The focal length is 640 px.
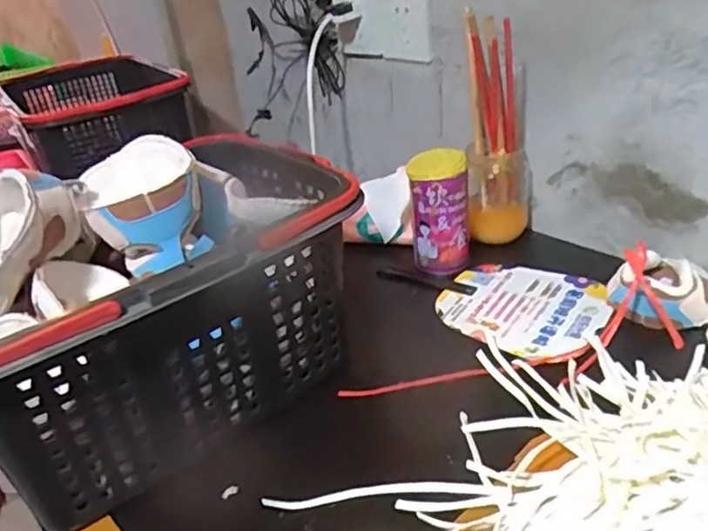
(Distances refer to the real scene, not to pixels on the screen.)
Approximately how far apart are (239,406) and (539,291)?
344 millimetres

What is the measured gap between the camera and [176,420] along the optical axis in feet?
1.617

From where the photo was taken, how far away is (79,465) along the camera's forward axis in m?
0.457

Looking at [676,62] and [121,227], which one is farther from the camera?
[676,62]

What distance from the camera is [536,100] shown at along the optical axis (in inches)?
29.36

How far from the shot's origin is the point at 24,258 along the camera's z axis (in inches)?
18.44

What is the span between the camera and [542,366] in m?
0.579

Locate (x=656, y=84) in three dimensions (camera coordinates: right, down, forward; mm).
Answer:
(296, -177, 624)

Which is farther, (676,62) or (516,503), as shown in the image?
(676,62)

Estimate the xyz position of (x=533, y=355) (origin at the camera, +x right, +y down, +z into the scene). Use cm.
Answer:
(16.7, 8.4, 59.4)

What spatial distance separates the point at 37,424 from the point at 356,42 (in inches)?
27.23

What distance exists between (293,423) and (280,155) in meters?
0.262

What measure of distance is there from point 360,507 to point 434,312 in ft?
0.827

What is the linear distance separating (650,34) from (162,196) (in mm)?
481

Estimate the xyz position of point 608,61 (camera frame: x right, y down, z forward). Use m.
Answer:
(0.264, -0.212, 0.662)

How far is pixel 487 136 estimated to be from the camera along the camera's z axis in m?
0.746

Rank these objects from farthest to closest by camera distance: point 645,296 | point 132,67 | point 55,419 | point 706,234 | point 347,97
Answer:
point 132,67 > point 347,97 > point 706,234 > point 645,296 > point 55,419

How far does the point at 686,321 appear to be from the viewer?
587mm

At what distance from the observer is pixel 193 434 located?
1.663 ft

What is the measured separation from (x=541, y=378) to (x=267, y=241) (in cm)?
27.5

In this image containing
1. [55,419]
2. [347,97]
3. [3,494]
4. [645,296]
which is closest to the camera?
[55,419]

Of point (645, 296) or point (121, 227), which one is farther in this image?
point (645, 296)

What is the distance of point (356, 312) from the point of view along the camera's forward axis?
0.713 m
